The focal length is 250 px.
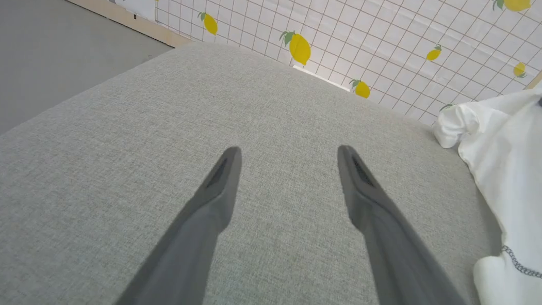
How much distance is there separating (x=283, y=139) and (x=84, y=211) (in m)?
0.174

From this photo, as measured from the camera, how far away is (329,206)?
216 mm

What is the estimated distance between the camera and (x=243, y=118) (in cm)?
27.4

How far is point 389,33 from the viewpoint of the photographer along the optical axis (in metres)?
0.741

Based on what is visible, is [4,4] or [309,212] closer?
[309,212]

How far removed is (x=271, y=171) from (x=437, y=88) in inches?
32.01

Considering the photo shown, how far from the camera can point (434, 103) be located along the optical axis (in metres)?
0.823

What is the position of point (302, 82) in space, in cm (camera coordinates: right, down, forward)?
(4.7, -10.4, 36.6)

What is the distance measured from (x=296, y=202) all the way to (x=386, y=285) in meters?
0.138

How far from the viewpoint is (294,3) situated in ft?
2.562

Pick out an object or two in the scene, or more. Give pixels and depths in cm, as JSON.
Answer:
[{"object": "wall panel", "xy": [362, 12], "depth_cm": 73.0}]

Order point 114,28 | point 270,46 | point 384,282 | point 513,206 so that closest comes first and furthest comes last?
point 384,282 → point 513,206 → point 270,46 → point 114,28

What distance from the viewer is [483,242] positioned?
0.224 meters

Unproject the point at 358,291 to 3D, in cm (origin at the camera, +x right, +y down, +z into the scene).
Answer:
(5.8, 9.2, 16.9)

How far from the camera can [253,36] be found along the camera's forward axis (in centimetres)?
89.6

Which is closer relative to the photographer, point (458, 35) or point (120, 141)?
point (120, 141)

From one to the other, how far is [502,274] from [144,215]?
0.286 meters

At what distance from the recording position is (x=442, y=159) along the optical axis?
0.310 m
